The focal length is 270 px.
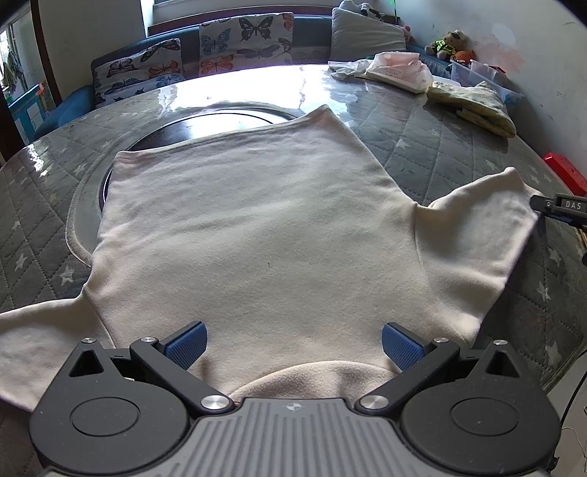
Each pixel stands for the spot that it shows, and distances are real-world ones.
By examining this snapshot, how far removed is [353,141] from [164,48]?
171.6 cm

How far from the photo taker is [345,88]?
16.51 inches

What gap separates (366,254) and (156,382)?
0.535ft

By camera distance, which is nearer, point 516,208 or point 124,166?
point 516,208

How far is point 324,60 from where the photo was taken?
5.044ft

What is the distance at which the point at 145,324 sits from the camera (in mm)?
160

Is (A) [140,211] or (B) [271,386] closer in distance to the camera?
(B) [271,386]

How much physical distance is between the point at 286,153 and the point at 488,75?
1.558m

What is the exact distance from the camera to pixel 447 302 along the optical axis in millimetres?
168

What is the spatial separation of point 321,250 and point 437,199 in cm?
12.9

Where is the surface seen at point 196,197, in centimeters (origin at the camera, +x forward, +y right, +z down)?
(24.0, -9.2, -5.7)

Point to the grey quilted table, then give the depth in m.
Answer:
[440,154], 0.296 m

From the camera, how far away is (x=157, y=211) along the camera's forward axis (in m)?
0.230

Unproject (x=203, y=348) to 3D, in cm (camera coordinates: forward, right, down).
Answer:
(13.0, -4.7, 4.7)

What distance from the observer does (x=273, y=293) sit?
7.02 inches

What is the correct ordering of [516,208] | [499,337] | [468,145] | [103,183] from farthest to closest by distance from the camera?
[468,145] > [103,183] > [516,208] > [499,337]

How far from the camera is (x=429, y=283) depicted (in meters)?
0.176

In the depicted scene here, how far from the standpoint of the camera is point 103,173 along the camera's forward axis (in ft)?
0.910
